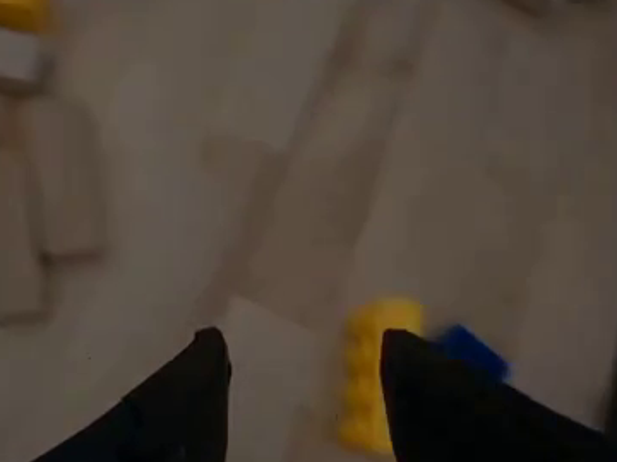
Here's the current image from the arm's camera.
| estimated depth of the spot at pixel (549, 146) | 33 cm. |
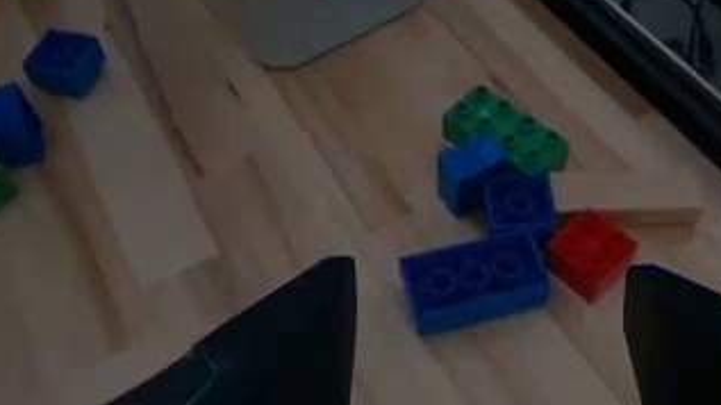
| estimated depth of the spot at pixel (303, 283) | 10 cm. |
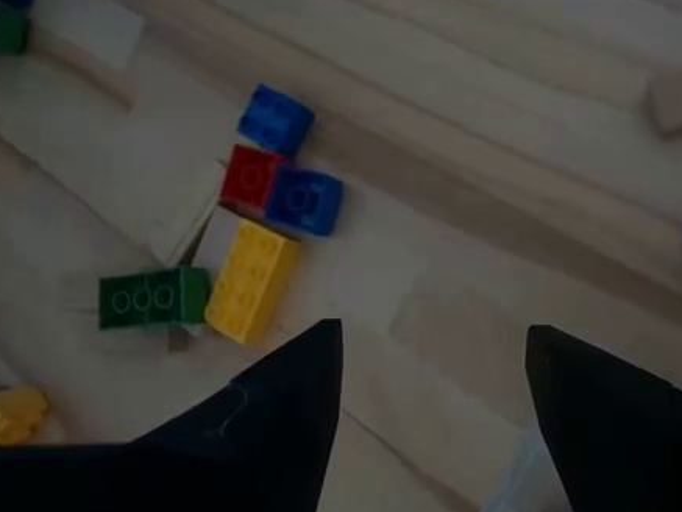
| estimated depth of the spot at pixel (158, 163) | 35 cm. |
